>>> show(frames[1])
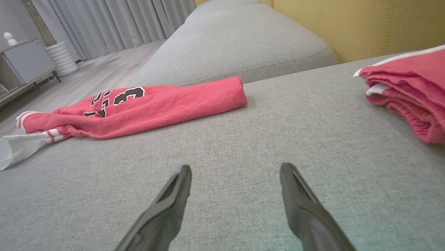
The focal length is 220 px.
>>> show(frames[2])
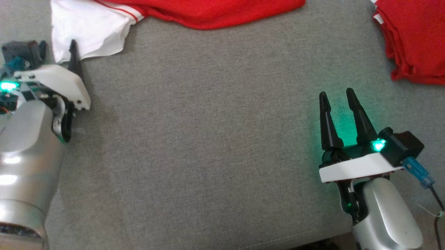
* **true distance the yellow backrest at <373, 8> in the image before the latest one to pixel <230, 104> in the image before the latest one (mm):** 399
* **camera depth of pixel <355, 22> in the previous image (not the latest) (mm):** 503
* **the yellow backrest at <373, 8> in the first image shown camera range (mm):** 444
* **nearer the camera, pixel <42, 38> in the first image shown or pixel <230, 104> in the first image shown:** pixel <230, 104> in the first image shown
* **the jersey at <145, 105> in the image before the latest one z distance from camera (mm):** 276
